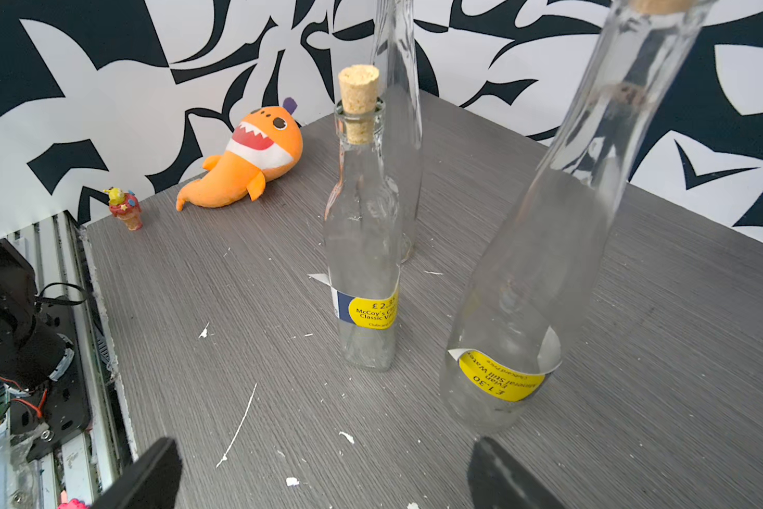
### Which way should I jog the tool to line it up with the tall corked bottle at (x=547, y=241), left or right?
right

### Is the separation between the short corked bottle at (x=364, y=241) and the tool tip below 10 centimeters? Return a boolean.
false

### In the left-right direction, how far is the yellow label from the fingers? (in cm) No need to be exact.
right by 11

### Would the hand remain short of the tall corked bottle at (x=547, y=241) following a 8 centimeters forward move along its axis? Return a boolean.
true

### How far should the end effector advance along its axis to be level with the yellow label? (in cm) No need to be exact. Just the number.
11

